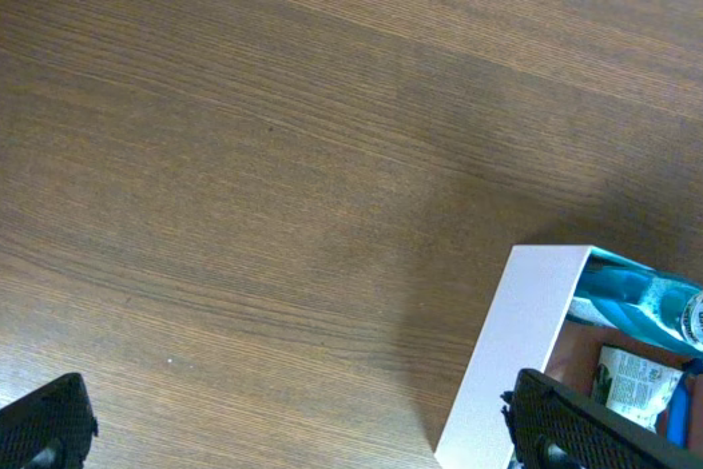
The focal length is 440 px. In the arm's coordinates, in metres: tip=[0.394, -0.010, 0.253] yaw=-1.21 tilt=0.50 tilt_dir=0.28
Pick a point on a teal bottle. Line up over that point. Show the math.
Teal bottle: pixel (643, 301)
Where the gripper would land: (289, 295)
Gap right in the picture ≈ 0.189 m
Gap up in the picture ≈ 0.008 m
Picture right, in the arm's axes = (cos(yaw), sin(yaw)) = (cos(-1.21), sin(-1.21)) = (0.353, -0.936)
Picture up, in the arm's axes = (-sin(yaw), cos(yaw)) = (0.936, 0.353)
Move = gap right * picture right + gap up * picture up = 0.189 * (0.353, -0.936) + 0.008 * (0.936, 0.353) = (0.074, -0.174) m
Goal = tip + move = (0.394, -0.010) + (0.074, -0.174) = (0.468, -0.184) m
Distance to move = sqrt(0.074^2 + (-0.174)^2) = 0.189 m
Already lined up (within 0.02 m)? 0.189 >= 0.02, so no
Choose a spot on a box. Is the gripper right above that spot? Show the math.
Box: pixel (527, 338)
Where the gripper would land: (289, 295)
Gap right in the picture ≈ 0.163 m
Gap up in the picture ≈ -0.024 m
Picture right, in the arm's axes = (cos(yaw), sin(yaw)) = (cos(-1.21), sin(-1.21)) = (0.353, -0.936)
Picture up, in the arm's axes = (-sin(yaw), cos(yaw)) = (0.936, 0.353)
Move = gap right * picture right + gap up * picture up = 0.163 * (0.353, -0.936) + (-0.024) * (0.936, 0.353) = (0.035, -0.161) m
Goal = tip + move = (0.394, -0.010) + (0.035, -0.161) = (0.429, -0.171) m
Distance to move = sqrt(0.035^2 + (-0.161)^2) = 0.165 m
Lined up (within 0.02 m)? 0.165 >= 0.02, so no
